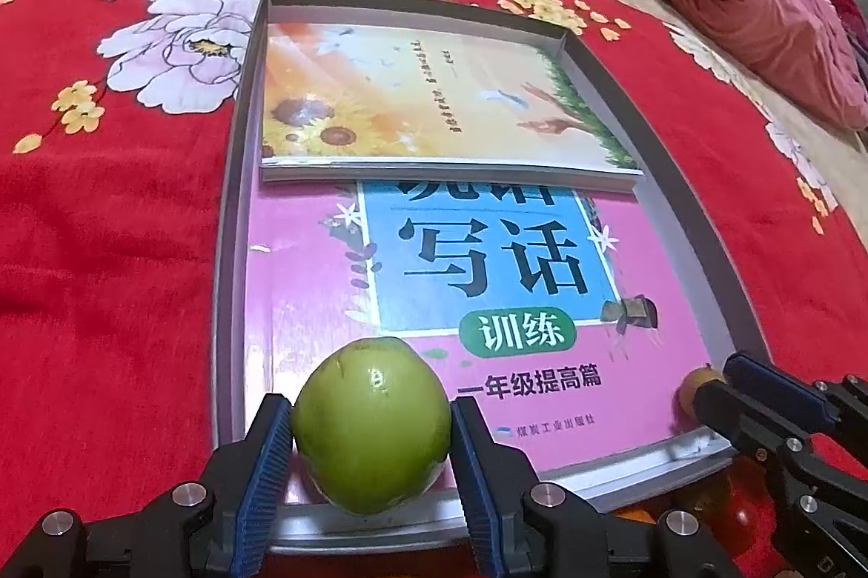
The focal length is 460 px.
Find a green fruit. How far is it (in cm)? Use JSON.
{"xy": [373, 409], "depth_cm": 9.9}
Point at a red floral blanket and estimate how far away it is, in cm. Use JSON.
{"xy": [2, 278], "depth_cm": 15.3}
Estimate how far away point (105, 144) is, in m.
0.18
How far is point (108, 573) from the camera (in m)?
0.06
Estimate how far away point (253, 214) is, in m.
0.18
